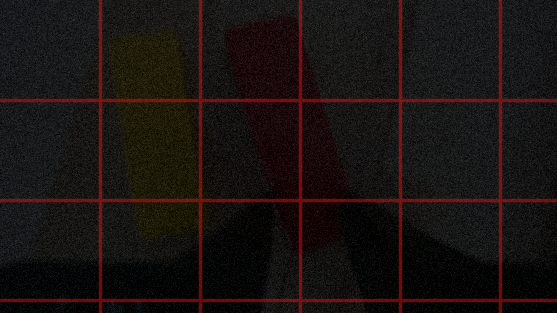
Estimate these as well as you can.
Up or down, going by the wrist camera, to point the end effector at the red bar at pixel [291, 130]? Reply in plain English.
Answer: To face the red bar at pixel [291, 130] head-on, the arm should shift in its camera frame up.
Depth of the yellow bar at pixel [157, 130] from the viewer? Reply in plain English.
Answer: The distance between the lens and the yellow bar at pixel [157, 130] is 0.090 meters.
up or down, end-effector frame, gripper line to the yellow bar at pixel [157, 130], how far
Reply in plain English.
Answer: The up/down move of the end effector in its own frame that lines it up with the yellow bar at pixel [157, 130] is 0.032 meters up.
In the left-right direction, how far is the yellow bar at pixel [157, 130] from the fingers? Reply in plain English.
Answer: The sideways correction needed to align the end effector with the yellow bar at pixel [157, 130] is 0.050 meters to the left.
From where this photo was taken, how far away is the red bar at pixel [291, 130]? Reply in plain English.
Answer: From the viewpoint of this photo, the red bar at pixel [291, 130] is 0.095 meters away.
